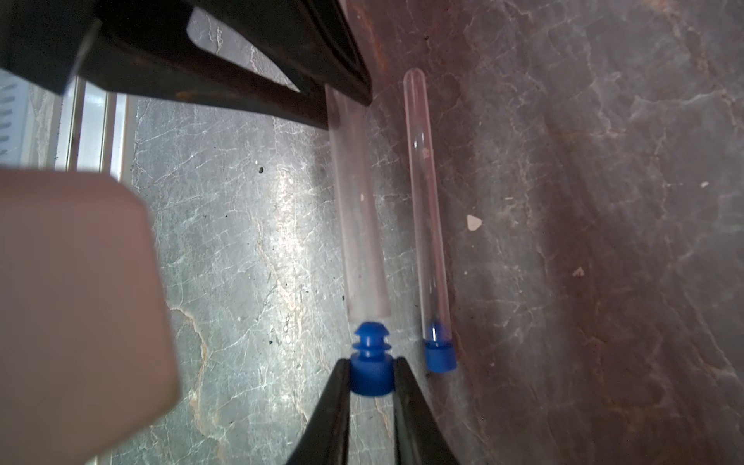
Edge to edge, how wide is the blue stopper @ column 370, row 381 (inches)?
0.6 in
